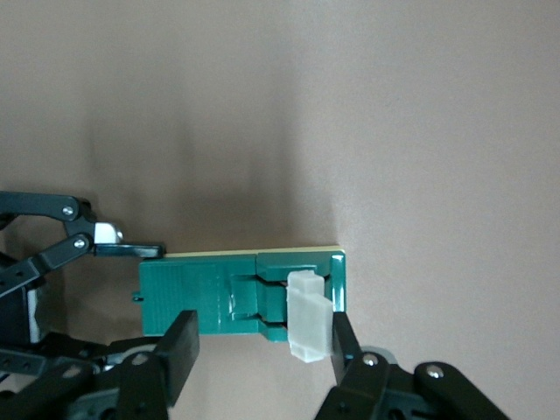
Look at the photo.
Can you estimate how long the white slider at pixel (309, 318) is in cm?
=> 4.2 centimetres
What is the true 3D distance from the switch at pixel (197, 293) to the white slider at pixel (309, 318) in cm?
=> 7.1 centimetres
The white slider at pixel (309, 318) — depth in cm?
=> 15.2 centimetres
